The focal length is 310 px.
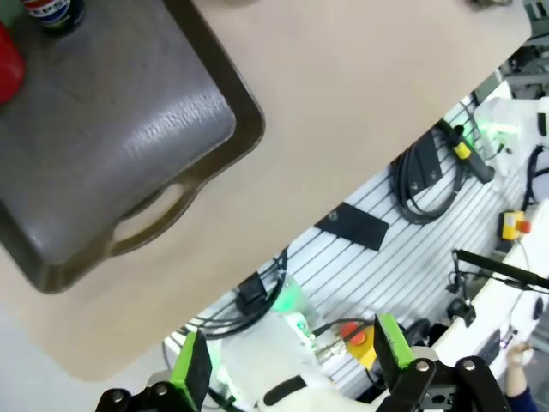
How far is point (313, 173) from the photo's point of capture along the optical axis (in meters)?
0.346

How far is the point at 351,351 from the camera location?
555 mm

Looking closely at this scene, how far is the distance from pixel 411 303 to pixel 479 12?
0.644m

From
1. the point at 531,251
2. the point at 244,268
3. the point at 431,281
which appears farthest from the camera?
the point at 531,251

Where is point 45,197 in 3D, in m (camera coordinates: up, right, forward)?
(0.013, -0.224, 0.247)

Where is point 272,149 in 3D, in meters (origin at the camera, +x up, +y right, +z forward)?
(0.064, -0.002, 0.323)

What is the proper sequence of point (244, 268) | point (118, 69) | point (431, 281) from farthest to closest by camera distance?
1. point (431, 281)
2. point (244, 268)
3. point (118, 69)

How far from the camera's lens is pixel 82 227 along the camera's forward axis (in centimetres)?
26.6

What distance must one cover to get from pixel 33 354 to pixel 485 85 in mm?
1052

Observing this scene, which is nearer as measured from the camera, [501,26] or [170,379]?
[170,379]

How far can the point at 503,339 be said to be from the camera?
0.741 m

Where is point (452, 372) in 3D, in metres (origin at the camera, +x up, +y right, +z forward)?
(-0.054, 0.060, 0.082)

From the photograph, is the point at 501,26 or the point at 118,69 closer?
the point at 118,69

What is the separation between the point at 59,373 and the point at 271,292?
0.374 m

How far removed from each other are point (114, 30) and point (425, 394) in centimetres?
35.0

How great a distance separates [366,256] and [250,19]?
454 mm

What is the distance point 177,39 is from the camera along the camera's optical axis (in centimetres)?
26.4

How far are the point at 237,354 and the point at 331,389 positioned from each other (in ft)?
0.534

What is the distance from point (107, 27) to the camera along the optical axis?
0.237 metres

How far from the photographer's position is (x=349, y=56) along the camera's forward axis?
33.5cm

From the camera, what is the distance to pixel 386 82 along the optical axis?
0.359m

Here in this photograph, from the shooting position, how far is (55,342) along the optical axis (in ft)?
0.895

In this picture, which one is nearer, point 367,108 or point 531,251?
point 367,108
